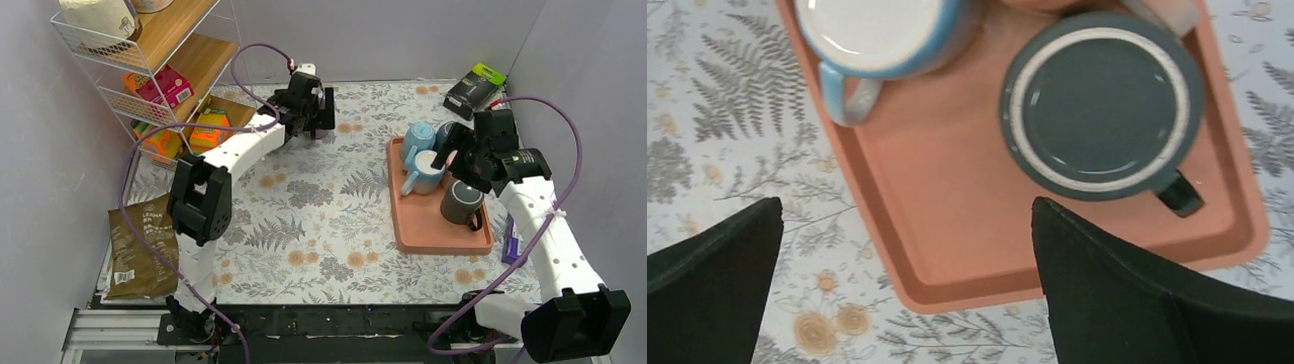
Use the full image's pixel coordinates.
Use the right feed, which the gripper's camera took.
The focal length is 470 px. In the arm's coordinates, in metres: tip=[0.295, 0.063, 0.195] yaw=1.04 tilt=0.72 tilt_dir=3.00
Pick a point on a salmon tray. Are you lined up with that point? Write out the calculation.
Salmon tray: pixel (1005, 250)
Spot straight below the gripper: (991, 124)
Gap right in the image ≈ 0.013 m
Gap up in the image ≈ -0.087 m
Image right, in the arm's axes = (cos(yaw), sin(yaw)) = (cos(1.04), sin(1.04)) = (0.506, 0.862)
Image up, in the arm's axes = (-sin(yaw), cos(yaw)) = (-0.862, 0.506)
Move = gap right × image right + gap up × image up = 0.013 × (0.506, 0.862) + (-0.087) × (-0.862, 0.506) = (0.082, -0.033) m
Target = tip + move = (0.295, 0.063) + (0.082, -0.033) = (0.377, 0.030) m
Distance to move = √(0.082² + (-0.033)²) = 0.088 m
Lined up (within 0.02 m)? 0.088 ≥ 0.02, so no
